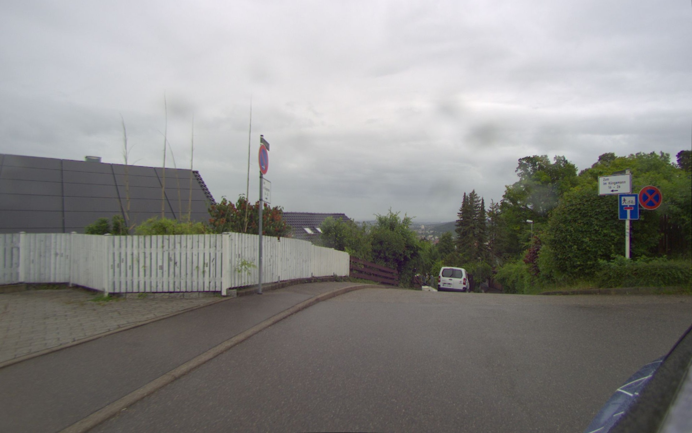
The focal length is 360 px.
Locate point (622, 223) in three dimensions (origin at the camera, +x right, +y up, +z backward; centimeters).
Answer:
(738, -29, -940)

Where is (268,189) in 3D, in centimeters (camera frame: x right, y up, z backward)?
(-160, 49, -788)

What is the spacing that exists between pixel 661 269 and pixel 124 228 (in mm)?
12091

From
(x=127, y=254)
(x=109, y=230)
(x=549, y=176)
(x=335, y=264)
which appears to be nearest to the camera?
(x=127, y=254)

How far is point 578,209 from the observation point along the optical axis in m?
10.3

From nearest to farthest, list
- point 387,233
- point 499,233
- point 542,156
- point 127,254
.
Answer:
1. point 127,254
2. point 387,233
3. point 499,233
4. point 542,156

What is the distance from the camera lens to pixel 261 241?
24.8 ft

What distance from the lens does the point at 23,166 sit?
1331cm

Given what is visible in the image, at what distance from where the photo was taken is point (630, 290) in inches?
331

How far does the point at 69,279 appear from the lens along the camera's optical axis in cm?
742

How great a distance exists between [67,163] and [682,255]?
20.7 metres

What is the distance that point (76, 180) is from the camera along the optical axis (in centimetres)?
1365

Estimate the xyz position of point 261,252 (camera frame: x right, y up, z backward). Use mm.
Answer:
(-1697, -820, -7550)

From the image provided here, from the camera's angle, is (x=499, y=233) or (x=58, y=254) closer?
(x=58, y=254)

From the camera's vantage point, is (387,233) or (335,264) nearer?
(335,264)

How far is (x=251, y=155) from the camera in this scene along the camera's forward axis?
707 centimetres

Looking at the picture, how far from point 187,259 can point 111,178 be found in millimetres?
10842

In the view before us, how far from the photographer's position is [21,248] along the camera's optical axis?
7374 mm

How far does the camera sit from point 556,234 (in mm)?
10656

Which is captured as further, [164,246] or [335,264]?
[335,264]

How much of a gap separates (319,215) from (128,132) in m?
23.3

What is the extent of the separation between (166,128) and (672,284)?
37.1 ft

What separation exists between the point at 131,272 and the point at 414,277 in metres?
21.3
